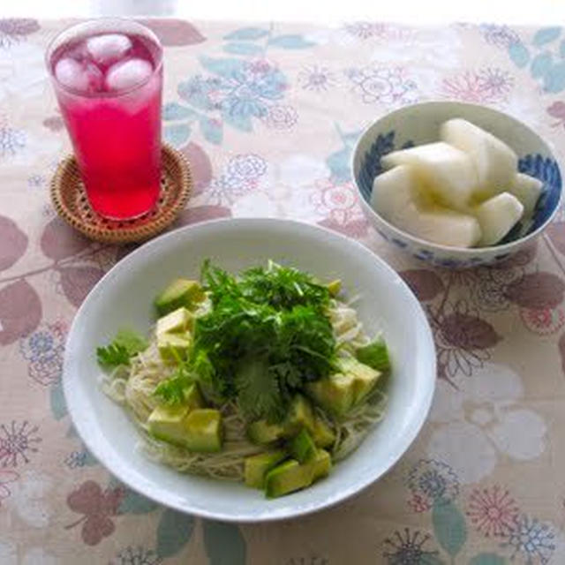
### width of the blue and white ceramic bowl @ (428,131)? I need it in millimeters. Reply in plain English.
The span of the blue and white ceramic bowl @ (428,131) from edge to edge is 152 mm.

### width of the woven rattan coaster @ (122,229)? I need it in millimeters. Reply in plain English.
The span of the woven rattan coaster @ (122,229) from edge to edge is 97 mm.

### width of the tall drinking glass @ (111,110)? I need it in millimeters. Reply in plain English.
The span of the tall drinking glass @ (111,110) from edge to edge is 66 mm.

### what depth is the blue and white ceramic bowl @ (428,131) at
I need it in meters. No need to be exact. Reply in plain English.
The depth of the blue and white ceramic bowl @ (428,131) is 0.89 m.

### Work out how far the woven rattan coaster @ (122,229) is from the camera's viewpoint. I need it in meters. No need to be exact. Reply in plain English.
The depth of the woven rattan coaster @ (122,229) is 0.84 m.

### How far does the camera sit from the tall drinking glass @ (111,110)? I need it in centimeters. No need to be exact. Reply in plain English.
The z-distance from the camera to the tall drinking glass @ (111,110) is 80 cm.

